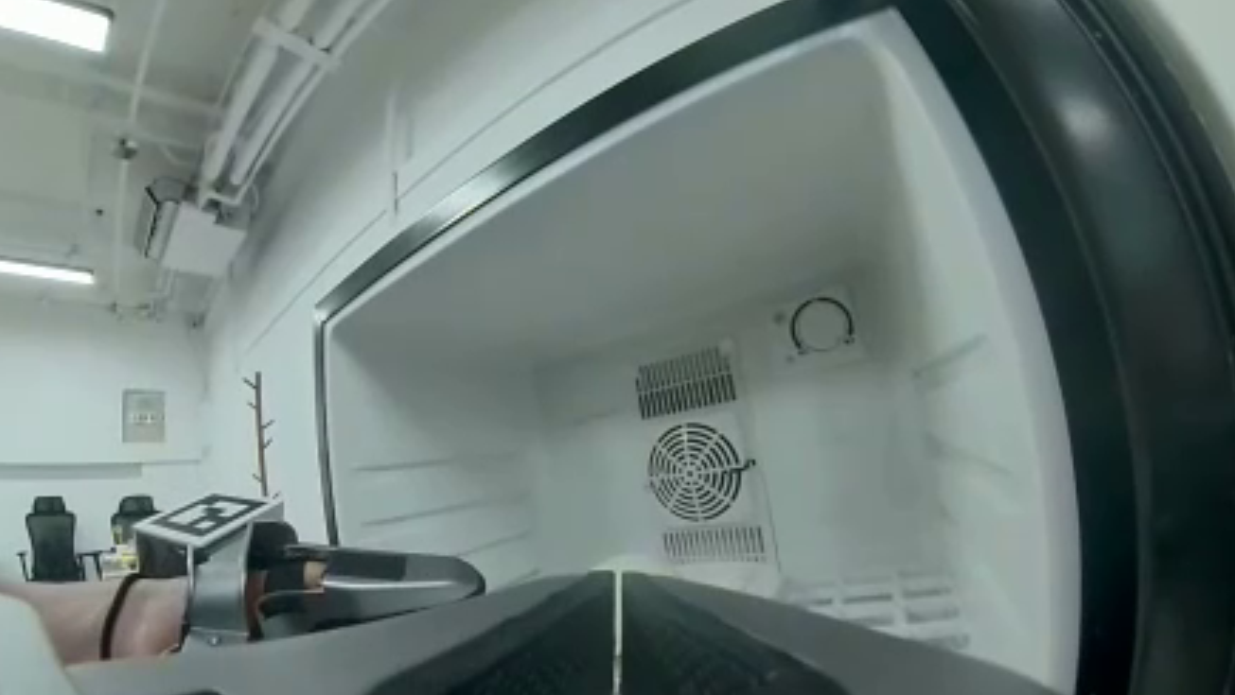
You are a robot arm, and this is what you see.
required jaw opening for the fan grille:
8.1 centimetres
